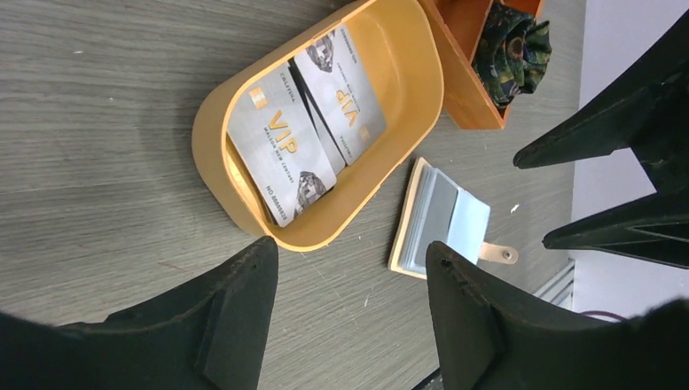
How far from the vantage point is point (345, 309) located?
305 mm

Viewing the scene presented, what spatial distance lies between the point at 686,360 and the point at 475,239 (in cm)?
40.2

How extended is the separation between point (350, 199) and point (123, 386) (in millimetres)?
198

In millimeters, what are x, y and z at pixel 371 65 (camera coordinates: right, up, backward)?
(21, 98, -290)

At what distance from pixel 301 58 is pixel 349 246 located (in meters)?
0.14

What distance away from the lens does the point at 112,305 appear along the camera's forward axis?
188 mm

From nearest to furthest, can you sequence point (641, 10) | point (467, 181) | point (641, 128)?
point (641, 128) → point (467, 181) → point (641, 10)

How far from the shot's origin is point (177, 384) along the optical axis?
6.7cm

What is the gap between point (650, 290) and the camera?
2.226ft

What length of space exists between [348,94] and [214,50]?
96 mm

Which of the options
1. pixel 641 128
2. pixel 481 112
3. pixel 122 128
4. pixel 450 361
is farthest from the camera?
pixel 481 112

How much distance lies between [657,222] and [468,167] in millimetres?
255

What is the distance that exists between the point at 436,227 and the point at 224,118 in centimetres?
24.2

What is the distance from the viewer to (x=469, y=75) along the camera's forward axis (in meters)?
0.31

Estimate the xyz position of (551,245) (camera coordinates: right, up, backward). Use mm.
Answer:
(108, -26, -196)

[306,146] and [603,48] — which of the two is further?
[603,48]

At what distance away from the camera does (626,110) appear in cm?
19.4

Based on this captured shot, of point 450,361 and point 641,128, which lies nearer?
point 450,361

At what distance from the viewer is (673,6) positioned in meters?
0.60

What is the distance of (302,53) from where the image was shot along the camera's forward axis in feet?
0.79

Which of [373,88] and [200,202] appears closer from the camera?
[200,202]

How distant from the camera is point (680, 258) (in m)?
0.19

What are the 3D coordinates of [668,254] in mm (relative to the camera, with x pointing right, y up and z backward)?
(171, -32, -195)
